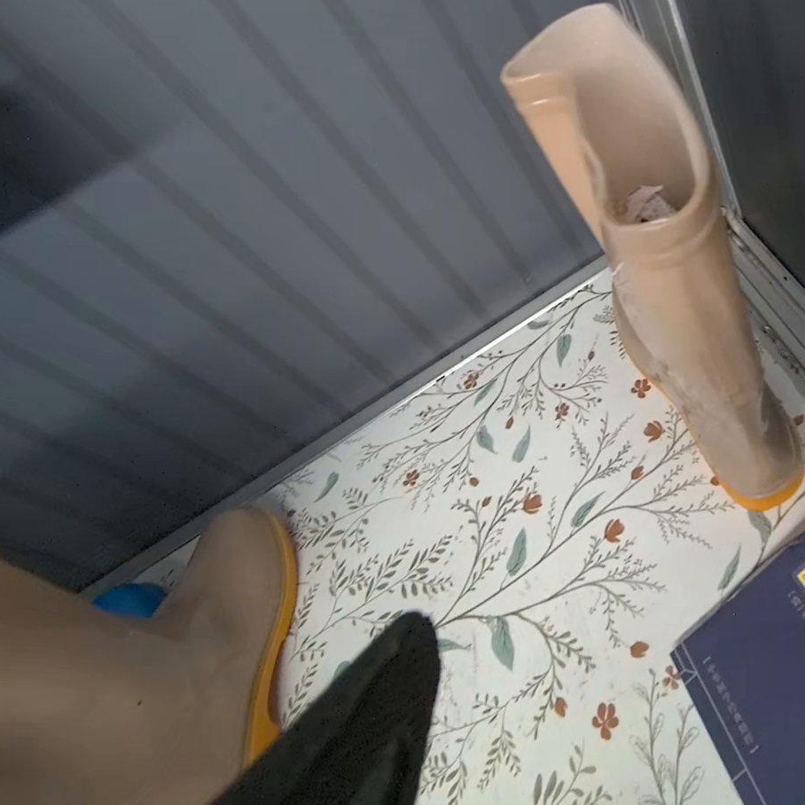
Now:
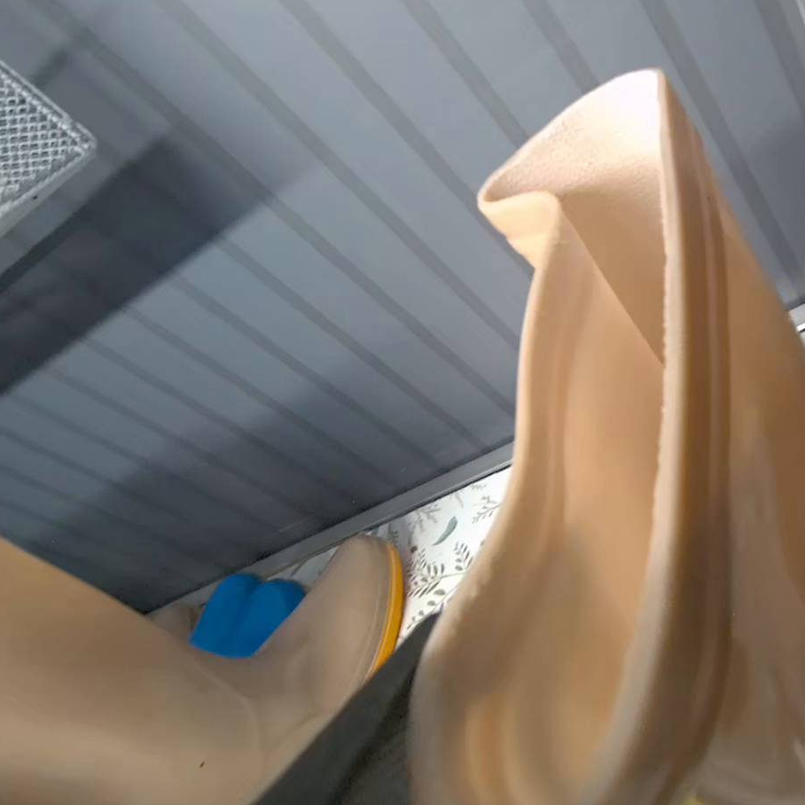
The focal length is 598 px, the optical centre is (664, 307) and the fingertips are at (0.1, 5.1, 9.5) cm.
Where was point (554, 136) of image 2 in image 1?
[552, 36]
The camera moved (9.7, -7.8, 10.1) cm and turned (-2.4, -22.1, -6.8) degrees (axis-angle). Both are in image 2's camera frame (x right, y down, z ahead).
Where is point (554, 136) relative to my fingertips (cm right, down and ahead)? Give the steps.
Match in image 1: (552, 36)
Lens distortion: small
With the camera's turn undone = (552, 36) rotated by (2.4, 22.1, 6.8) degrees = (821, 3)
Disparity in x = 821 − 554 = 267 px
Pixels from centre = 821 − 664 = 157 px
Depth = (focal length × move right − pixels from centre × move ahead) ÷ disparity = (598 × 9.7 − 157 × 10.1) ÷ 267 = (5800.6 − 1585.7) ÷ 267 = 4214.9 ÷ 267 = 15.8 cm
Right of the camera ≈ -2.9 cm
Down from the camera ≈ -4.2 cm
Offset = (right, down, depth) − fingertips = (-2.9, -4.2, 15.8) − (0.1, 5.1, 9.5) = (-3.0, -9.3, 6.3) cm
Between the fingers? no
